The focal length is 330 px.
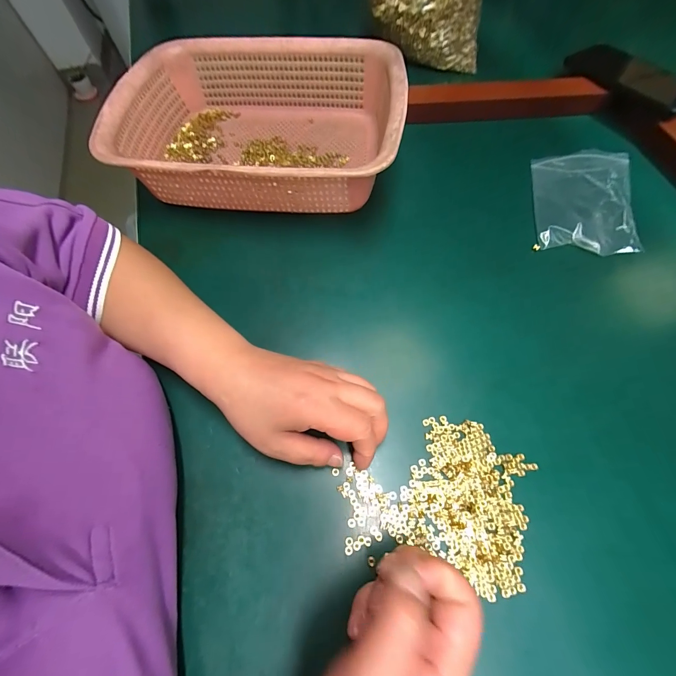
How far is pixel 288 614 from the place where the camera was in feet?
0.715

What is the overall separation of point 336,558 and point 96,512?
0.153 m

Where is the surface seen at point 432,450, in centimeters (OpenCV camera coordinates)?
(7.6, 9.0, 26.1)

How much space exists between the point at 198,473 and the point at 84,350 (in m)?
0.120

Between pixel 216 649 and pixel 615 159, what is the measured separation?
58.8 cm

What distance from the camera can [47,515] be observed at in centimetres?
15.7

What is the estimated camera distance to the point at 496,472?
0.252 m

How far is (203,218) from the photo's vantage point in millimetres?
368

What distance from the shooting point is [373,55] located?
368 mm

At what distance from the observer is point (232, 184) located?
1.038 feet

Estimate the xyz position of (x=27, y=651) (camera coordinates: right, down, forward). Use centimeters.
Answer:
(-13.3, 13.5, 14.0)

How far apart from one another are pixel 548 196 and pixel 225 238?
0.370 meters

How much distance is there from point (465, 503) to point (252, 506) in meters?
0.159

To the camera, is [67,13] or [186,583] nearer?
[186,583]

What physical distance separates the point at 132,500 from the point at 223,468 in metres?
0.073

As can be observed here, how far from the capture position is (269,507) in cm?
24.5

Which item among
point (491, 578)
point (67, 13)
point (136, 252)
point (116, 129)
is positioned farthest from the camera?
point (67, 13)

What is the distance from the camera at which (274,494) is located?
249mm

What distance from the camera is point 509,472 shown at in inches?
9.93

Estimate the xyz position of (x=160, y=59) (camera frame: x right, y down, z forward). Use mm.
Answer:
(-210, -328, 385)

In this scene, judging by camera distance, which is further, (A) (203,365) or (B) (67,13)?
(B) (67,13)

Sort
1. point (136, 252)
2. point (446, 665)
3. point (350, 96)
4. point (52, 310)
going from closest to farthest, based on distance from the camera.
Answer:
point (446, 665) < point (52, 310) < point (136, 252) < point (350, 96)

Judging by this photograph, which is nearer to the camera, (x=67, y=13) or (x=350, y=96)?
(x=350, y=96)
